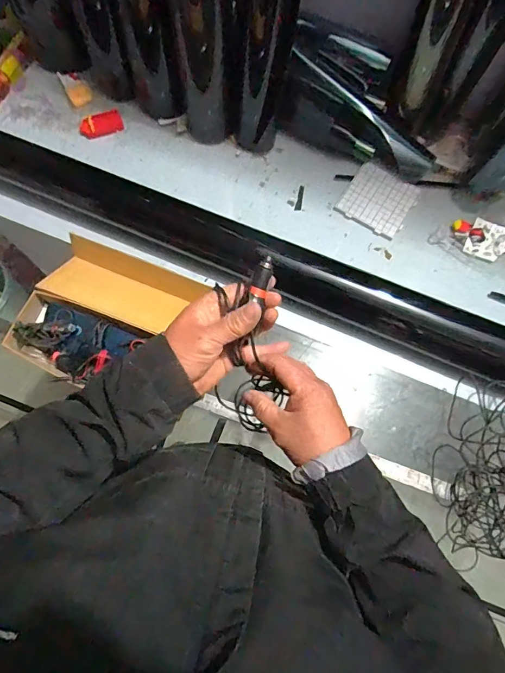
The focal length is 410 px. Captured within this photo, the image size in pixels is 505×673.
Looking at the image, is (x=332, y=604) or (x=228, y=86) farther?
(x=228, y=86)

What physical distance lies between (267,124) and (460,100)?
16.00 inches

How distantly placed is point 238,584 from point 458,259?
84.6 centimetres

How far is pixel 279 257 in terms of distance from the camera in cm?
94.6

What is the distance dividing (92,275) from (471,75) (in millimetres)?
854

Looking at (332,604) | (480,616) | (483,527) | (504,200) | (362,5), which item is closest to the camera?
(332,604)

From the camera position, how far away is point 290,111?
94.4 cm

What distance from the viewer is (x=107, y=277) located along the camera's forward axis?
82.0cm

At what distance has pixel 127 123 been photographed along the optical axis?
0.972m

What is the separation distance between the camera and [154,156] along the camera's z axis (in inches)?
37.94

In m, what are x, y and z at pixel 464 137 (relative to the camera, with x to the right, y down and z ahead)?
(0.474, -0.448, 0.920)

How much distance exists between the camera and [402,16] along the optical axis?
80.6cm

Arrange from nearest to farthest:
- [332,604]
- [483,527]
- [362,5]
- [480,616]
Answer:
[332,604]
[480,616]
[483,527]
[362,5]

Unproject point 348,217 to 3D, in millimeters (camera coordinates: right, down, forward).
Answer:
(216, -267, 923)

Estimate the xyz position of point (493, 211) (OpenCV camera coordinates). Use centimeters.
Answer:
(55.6, -28.8, 94.7)

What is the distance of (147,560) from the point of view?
0.259m

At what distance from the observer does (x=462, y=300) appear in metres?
0.867

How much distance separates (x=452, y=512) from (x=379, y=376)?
272mm

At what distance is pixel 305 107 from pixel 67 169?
22.60 inches

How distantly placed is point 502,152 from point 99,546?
3.194ft

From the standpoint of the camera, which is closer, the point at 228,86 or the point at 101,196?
the point at 228,86

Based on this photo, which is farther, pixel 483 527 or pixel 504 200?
pixel 504 200

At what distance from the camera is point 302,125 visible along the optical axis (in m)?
0.952
